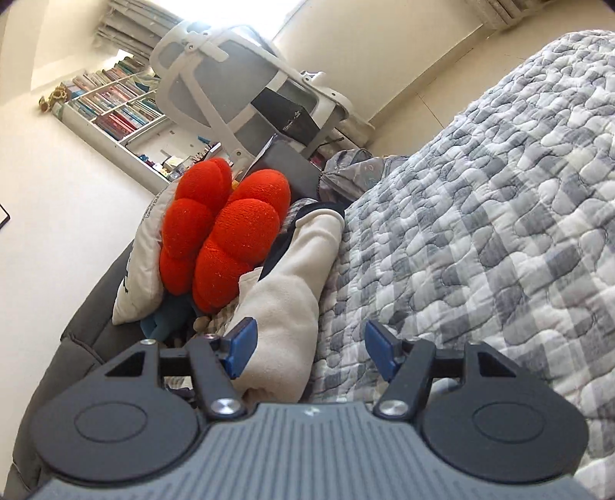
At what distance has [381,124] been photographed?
191.5 centimetres

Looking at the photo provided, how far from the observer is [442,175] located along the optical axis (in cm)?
20.7

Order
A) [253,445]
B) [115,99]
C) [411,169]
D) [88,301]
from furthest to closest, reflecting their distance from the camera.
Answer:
[115,99], [88,301], [411,169], [253,445]

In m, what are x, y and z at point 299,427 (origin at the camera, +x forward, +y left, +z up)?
(0.051, 0.002, -0.035)

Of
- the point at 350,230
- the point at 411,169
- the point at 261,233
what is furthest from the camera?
the point at 261,233

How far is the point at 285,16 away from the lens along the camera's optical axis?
1522 millimetres

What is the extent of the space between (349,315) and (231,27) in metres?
1.061

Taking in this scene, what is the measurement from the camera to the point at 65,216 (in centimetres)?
97.0

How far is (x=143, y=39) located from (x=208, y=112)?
65.51 inches

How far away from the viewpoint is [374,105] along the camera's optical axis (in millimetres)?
1879

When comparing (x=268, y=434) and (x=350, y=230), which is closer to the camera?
(x=268, y=434)

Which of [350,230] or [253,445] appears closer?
[253,445]

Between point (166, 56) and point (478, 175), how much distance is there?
106.9 centimetres

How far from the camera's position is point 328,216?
0.956 ft

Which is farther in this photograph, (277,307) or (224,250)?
(224,250)

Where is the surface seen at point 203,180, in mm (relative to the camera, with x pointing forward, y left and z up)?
(583, 234, 163)

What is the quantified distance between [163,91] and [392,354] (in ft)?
3.381

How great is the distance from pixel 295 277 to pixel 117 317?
0.794 m

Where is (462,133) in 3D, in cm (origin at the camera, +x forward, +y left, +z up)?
(21.1, -13.5, 10.8)

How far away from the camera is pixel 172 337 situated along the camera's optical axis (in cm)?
76.3

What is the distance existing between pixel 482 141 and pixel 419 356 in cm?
18.7

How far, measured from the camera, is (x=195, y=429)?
0.154ft

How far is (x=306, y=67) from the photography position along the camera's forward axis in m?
1.780
